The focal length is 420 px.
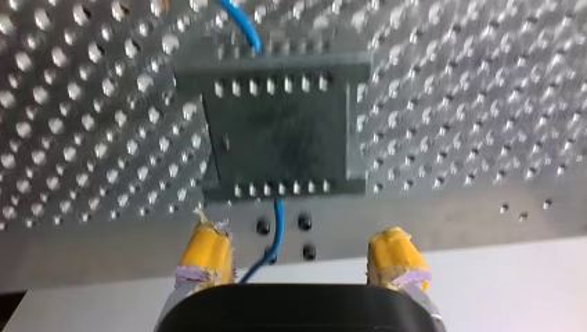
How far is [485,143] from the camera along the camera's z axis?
0.26m

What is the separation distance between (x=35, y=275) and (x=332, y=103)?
303 millimetres

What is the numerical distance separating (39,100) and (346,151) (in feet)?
0.64

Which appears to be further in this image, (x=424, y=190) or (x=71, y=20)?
(x=424, y=190)

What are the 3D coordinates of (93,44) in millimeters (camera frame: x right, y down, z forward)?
(-107, -70, 221)

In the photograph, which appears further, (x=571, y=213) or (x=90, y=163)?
(x=571, y=213)

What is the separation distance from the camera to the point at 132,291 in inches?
18.12

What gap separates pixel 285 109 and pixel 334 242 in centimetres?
19.7

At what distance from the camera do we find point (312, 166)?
5.41 inches

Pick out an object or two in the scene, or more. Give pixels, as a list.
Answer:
- thin blue cable (277,226)

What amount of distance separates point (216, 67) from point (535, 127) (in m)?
0.22

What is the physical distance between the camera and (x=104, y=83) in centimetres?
23.4

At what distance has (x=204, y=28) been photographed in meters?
0.22

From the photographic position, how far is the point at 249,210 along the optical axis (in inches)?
11.32

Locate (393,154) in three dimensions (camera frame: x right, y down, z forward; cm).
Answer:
(6.2, -1.5, 26.3)

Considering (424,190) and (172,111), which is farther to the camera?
(424,190)

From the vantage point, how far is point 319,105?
0.406 ft

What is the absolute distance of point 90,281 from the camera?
32.3 centimetres
